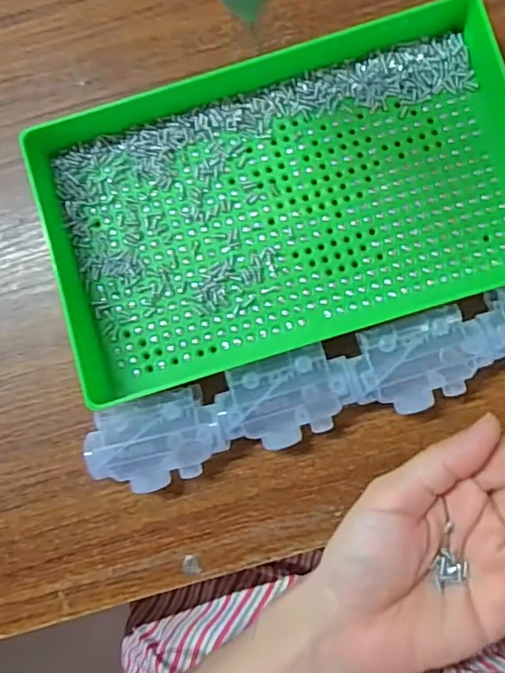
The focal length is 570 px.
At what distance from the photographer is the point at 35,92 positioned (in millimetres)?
326

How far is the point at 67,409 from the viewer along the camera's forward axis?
318mm

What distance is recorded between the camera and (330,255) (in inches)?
11.71

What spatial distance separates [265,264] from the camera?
0.299 metres

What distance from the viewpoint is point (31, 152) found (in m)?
0.285

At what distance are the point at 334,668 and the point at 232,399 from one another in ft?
0.415

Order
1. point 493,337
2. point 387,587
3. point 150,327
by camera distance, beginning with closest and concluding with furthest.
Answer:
1. point 387,587
2. point 493,337
3. point 150,327

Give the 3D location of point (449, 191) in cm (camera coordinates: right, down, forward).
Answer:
(10.5, -7.7, 29.4)

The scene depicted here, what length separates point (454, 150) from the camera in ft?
0.970

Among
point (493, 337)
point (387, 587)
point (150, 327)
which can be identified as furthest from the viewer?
point (150, 327)

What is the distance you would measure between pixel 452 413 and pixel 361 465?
56mm

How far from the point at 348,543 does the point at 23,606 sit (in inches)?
6.91

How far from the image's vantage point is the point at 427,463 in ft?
0.835

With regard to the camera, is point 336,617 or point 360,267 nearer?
point 336,617

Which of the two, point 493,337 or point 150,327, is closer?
point 493,337

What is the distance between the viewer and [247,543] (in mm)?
306

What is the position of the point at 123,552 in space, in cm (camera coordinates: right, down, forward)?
(-6.8, 11.3, 31.1)

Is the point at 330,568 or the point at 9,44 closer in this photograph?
the point at 330,568

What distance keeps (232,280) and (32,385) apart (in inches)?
4.93

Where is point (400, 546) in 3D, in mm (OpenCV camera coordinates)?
(64, 91, 250)

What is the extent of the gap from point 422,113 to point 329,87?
0.052m

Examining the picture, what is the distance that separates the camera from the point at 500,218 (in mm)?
291

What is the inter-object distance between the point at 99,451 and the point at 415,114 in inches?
9.53
